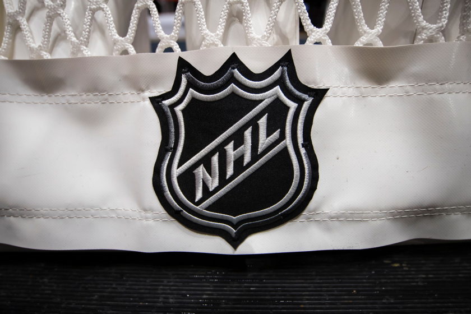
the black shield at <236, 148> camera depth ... 18.4 centimeters.
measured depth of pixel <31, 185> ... 19.4 centimeters.
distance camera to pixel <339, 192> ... 18.8 centimeters.
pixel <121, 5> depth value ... 20.6 centimeters.
